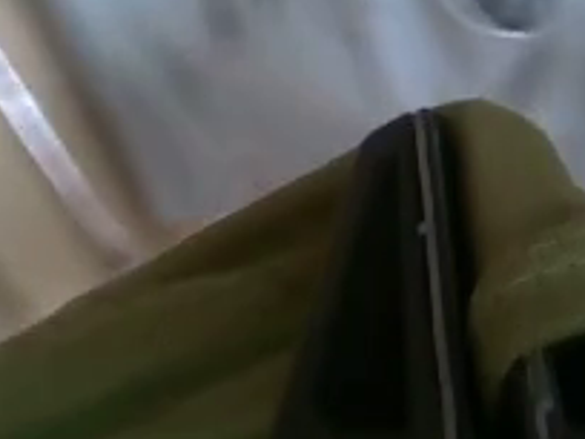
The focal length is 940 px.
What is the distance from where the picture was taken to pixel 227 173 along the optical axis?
81.0 cm

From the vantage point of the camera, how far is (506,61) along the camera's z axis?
46.6 cm

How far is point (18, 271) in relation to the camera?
3.285ft

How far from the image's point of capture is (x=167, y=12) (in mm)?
616

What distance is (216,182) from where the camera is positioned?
843mm

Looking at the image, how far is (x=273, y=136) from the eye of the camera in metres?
0.699

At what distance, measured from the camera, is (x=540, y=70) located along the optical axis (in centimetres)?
48.2
